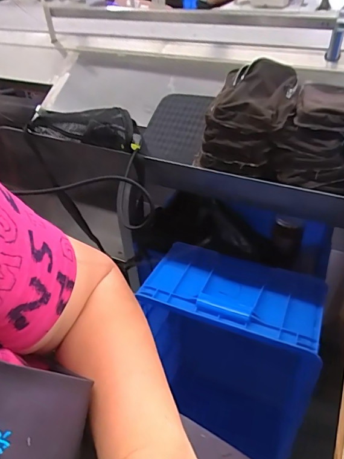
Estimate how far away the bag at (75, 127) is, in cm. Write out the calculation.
Endpoints: (35, 110), (135, 131)
Real size ≈ 20.1 cm
Apparent size = √((135 - 35)² + (131 - 110)²) = 102 px
Focal length ≈ 360 px
Distance from the camera = focal length · real size / apparent size = 360 · 20.1 / 102 = 70.9 cm
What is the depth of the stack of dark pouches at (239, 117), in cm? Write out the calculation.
Endpoints: (270, 59), (228, 173)
Real size ≈ 20.1 cm
Apparent size = √((270 - 228)² + (173 - 59)²) = 121 px
Distance from the camera = focal length · real size / apparent size = 360 · 20.1 / 121 = 59.8 cm
